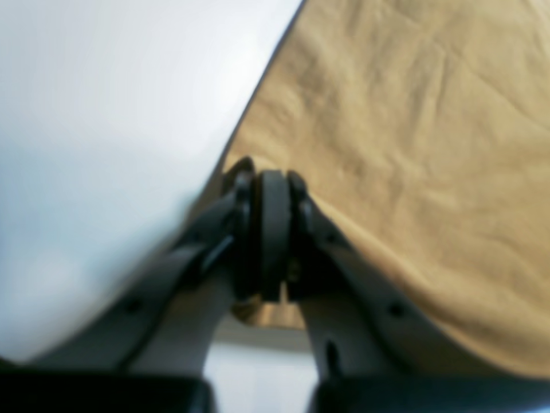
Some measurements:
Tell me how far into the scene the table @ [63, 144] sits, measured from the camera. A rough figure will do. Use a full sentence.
The depth at the table @ [63, 144] is 123 millimetres.

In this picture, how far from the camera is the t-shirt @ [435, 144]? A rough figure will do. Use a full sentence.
Relative to the camera, the t-shirt @ [435, 144] sits at a depth of 184 millimetres.

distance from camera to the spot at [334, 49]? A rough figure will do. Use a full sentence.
The distance between the lens and the spot at [334, 49] is 163 millimetres.

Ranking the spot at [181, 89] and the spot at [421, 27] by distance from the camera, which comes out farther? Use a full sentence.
Looking at the spot at [181, 89] and the spot at [421, 27], the one further back is the spot at [421, 27].

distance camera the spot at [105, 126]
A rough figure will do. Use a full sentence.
Seen from the camera, the spot at [105, 126] lies at a depth of 128 millimetres.

